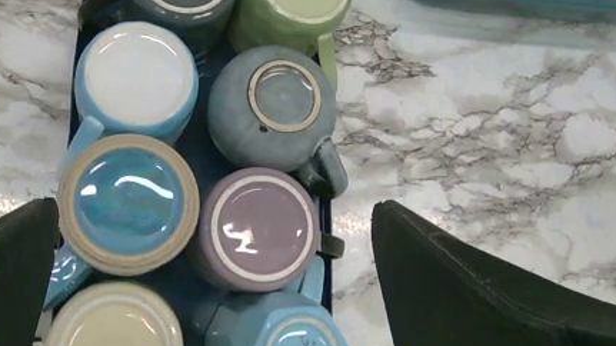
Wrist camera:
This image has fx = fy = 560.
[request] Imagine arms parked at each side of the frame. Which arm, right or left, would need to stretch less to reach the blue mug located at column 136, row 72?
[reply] left
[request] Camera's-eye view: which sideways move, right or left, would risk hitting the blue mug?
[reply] left
